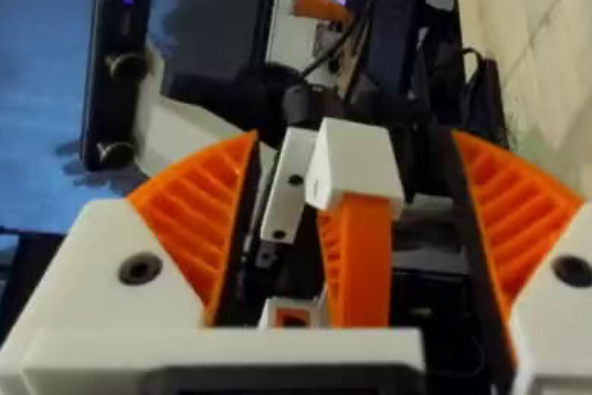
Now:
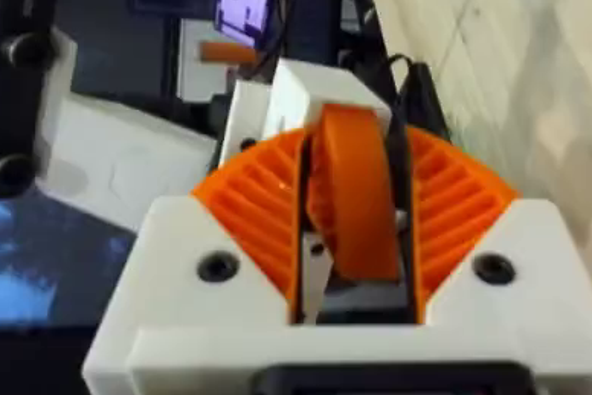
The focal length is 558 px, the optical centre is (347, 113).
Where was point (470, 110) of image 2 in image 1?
[528, 115]
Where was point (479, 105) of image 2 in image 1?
[539, 118]
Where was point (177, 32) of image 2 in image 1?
out of view
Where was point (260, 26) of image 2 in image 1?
out of view
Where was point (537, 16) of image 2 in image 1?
out of view
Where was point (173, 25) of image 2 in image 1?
out of view
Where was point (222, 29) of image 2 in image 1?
out of view
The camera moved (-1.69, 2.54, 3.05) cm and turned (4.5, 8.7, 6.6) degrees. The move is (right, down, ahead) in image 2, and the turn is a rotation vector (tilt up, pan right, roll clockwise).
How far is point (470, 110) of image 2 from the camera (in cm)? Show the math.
In image 1: (528, 115)
Lens distortion: small
With the camera's turn undone = (528, 115) rotated by (-4.5, -8.7, -6.6) degrees = (440, 143)
Parallax in y = 143 - 110 = 33 px
Pixels from centre = 143 - 113 = 30 px
Depth = (focal length × move down - pixels from centre × move ahead) / parallax = (558 × 2.54 - 30 × 3.05) / 33 = (1417.32 - 91.5) / 33 = 1325.82 / 33 = 40.2 cm
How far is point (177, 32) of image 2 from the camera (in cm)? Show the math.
In image 1: out of view, so can't triangulate
Estimated depth ≈ 222.7 cm
